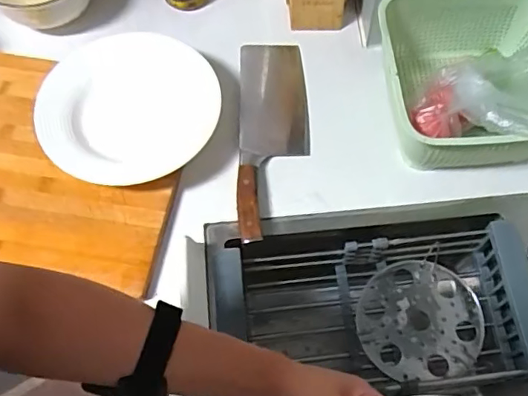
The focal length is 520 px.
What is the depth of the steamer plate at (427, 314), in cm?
68.1
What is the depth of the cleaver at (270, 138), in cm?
68.2
